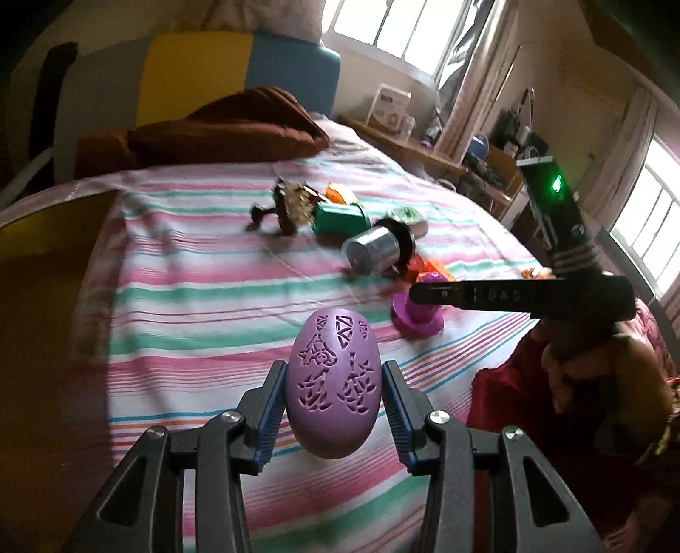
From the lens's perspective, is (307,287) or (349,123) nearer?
(307,287)

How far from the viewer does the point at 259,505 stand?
0.330 feet

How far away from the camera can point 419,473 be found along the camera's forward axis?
0.207ft

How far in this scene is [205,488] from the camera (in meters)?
0.04

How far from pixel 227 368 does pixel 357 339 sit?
0.10m

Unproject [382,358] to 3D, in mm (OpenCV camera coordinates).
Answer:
(38, 50, 201)

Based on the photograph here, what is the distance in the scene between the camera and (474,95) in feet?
3.60

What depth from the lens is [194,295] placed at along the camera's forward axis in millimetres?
185

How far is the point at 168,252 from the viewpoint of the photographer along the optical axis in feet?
0.67

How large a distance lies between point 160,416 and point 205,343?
0.06 metres

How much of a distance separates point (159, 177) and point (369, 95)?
52.61 inches

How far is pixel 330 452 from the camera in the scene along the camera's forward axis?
0.09 metres

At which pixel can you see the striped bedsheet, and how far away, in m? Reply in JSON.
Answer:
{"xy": [191, 298], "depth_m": 0.182}

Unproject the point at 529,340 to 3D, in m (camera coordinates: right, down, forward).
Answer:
(0.191, 0.044, 0.202)

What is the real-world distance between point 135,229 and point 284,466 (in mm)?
260

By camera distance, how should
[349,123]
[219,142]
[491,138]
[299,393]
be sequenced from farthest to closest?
[491,138], [349,123], [219,142], [299,393]

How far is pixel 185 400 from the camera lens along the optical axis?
128mm

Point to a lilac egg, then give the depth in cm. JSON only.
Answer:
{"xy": [334, 383], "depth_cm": 9.8}

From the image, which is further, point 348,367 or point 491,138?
point 491,138
